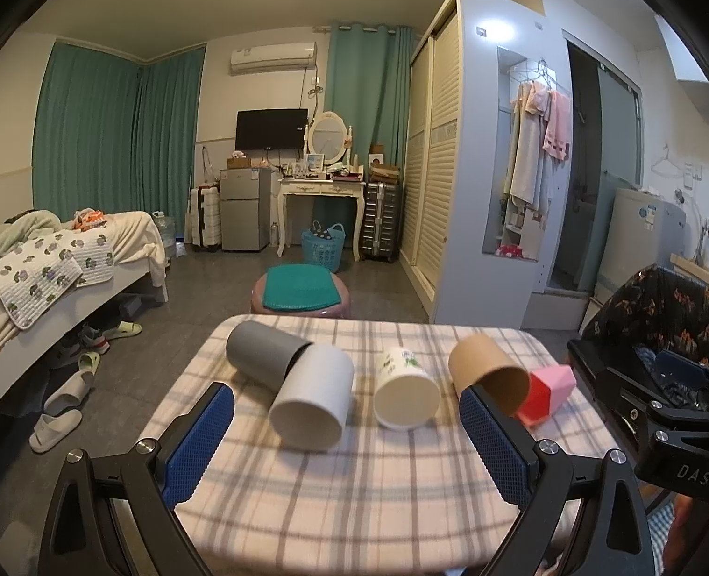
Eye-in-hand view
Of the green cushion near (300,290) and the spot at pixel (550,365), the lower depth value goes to the spot at pixel (550,365).
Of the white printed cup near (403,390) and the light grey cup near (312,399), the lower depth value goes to the light grey cup.
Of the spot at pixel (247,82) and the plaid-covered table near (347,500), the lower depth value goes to the plaid-covered table near (347,500).
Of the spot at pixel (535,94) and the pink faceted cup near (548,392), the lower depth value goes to the pink faceted cup near (548,392).
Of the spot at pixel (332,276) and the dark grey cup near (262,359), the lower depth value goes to the dark grey cup near (262,359).
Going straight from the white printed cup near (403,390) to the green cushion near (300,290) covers 19.4 in.
